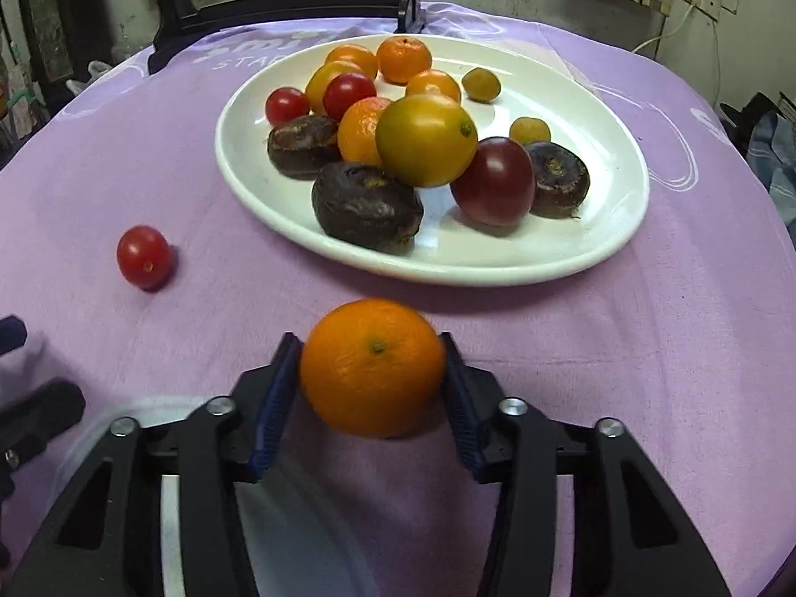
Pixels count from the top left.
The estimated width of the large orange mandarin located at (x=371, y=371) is 4 centimetres.
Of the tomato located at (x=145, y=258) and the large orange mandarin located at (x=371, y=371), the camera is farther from the tomato.
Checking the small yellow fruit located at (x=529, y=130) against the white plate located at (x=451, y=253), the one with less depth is the white plate.
